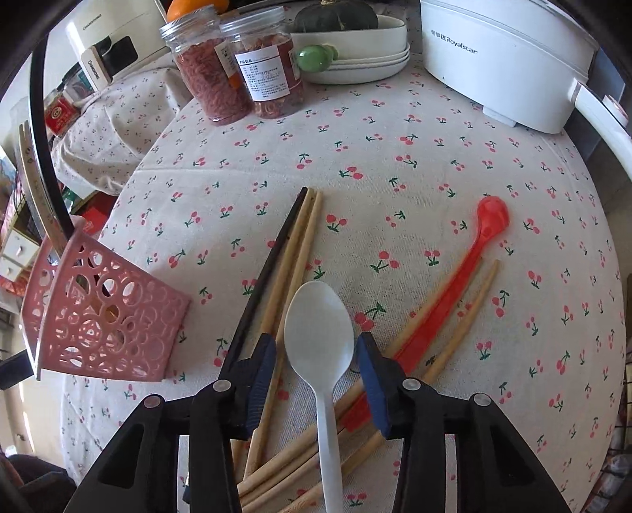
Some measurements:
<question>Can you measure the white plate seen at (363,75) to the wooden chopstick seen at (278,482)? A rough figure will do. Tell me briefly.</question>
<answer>0.35 m</answer>
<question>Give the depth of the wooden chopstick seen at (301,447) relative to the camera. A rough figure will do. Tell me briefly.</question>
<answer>Around 0.10 m.</answer>
